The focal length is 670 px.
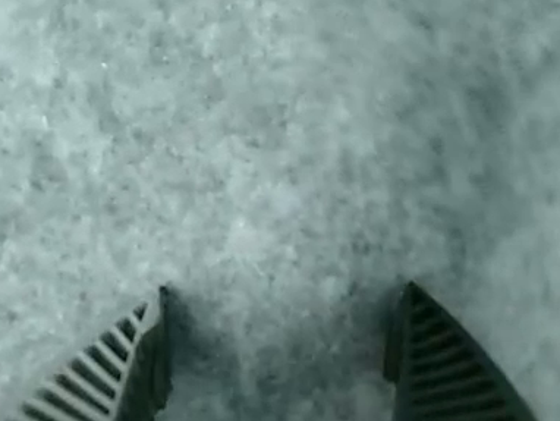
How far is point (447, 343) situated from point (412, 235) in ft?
0.071

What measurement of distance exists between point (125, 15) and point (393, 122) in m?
0.053

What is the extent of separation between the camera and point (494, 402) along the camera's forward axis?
106 mm

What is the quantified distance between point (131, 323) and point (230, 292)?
0.066 feet

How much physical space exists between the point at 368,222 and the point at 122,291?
49mm

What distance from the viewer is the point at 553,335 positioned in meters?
0.138

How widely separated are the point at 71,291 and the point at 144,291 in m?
0.014

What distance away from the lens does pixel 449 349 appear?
0.391 feet

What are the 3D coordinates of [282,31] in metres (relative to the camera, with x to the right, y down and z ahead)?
(0.000, -0.032, 0.121)

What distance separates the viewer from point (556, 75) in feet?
0.423

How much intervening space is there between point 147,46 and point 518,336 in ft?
0.299

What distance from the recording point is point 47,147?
119 mm

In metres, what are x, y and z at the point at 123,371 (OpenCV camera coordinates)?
(-0.027, 0.027, 0.111)

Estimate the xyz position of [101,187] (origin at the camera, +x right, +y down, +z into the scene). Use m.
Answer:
(-0.033, -0.004, 0.122)

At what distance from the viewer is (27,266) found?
122mm

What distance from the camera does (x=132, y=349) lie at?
11.6cm

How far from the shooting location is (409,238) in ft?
0.429

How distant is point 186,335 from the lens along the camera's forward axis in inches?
5.04
